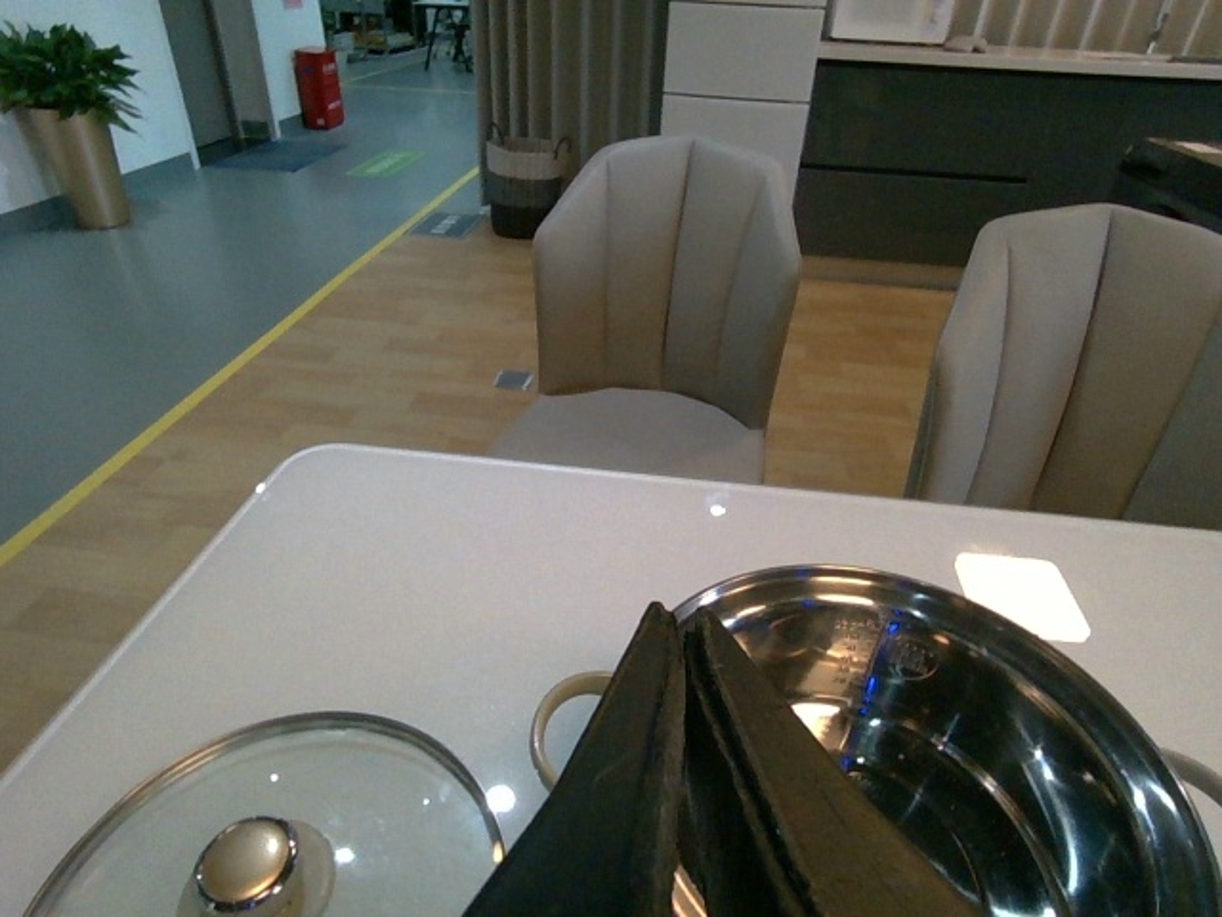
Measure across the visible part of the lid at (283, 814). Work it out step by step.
Actual size ≈ 21.7 cm
Endpoints: (107, 814), (491, 814)
Size in the image = 491 - 107 = 384 px
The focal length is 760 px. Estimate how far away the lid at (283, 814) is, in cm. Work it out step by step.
Depth = focal length · actual size / size in the image = 760 · 21.7 / 384 = 42.9 cm
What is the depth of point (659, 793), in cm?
6.7
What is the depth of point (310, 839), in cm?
37.5
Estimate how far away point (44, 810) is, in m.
0.444
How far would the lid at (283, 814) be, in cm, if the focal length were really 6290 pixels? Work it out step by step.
Depth = focal length · actual size / size in the image = 6290 · 21.7 / 384 = 355.5 cm
